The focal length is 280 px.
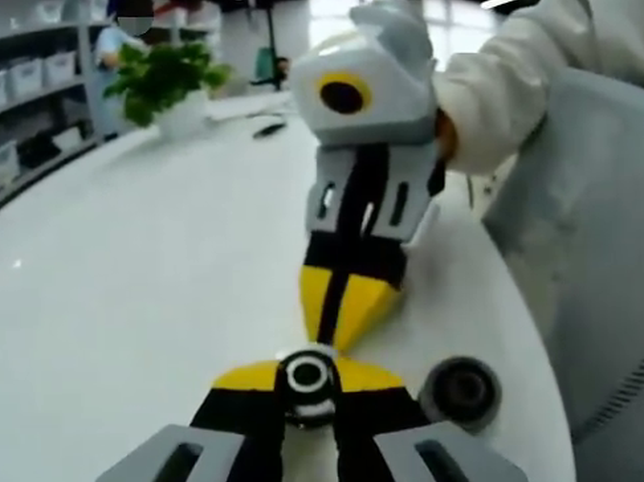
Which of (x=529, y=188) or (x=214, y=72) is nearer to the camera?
(x=529, y=188)

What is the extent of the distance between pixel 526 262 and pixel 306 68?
0.753 ft

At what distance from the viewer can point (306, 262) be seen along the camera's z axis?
0.163 metres

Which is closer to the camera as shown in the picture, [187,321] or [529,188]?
[187,321]

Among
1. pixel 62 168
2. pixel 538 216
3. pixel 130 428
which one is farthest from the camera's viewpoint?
pixel 62 168

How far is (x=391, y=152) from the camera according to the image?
6.18 inches

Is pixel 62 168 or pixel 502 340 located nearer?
pixel 502 340

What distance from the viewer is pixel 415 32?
108mm

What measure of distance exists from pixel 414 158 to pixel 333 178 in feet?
0.171

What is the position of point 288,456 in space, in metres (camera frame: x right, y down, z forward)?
(-0.013, 0.099, 0.101)

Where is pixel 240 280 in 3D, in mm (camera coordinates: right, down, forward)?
(-61, 30, 203)

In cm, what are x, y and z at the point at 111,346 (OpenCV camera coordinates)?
(-14.2, 7.5, 14.4)

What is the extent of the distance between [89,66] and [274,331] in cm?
254.1

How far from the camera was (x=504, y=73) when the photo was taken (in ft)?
0.606

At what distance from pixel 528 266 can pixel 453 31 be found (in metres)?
5.217

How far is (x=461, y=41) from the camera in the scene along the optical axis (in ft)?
11.370

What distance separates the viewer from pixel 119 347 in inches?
5.70

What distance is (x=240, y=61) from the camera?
12.492ft

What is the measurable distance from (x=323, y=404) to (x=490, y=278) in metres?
0.158

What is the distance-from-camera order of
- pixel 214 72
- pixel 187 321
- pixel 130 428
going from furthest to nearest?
1. pixel 214 72
2. pixel 187 321
3. pixel 130 428

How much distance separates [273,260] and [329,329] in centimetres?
9.3

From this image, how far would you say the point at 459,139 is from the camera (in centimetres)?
19.2

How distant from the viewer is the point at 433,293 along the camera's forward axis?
7.27 inches
